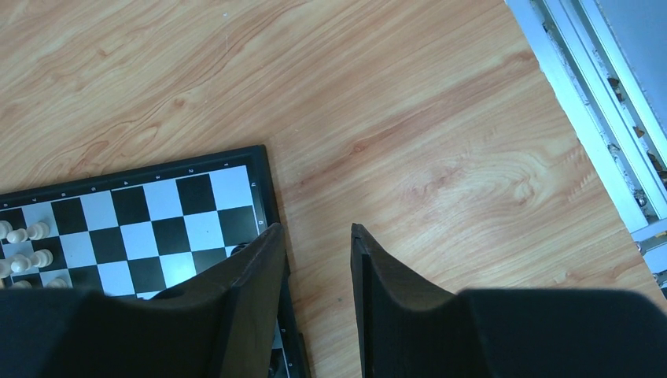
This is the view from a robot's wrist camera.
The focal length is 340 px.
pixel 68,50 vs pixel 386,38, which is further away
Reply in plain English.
Comparing pixel 68,50 with pixel 386,38, the object at greater depth is pixel 68,50.
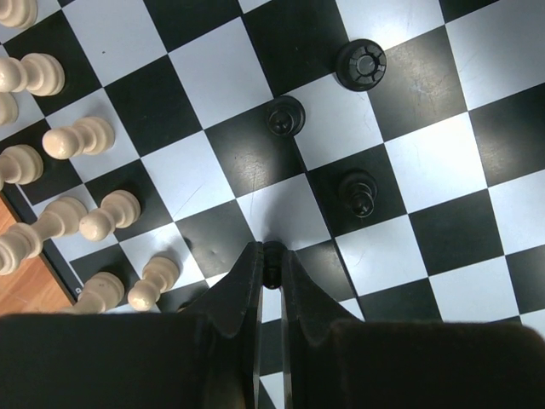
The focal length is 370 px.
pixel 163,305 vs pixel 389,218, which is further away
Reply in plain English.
Comparing pixel 163,305 with pixel 389,218, the object at greater depth is pixel 163,305.
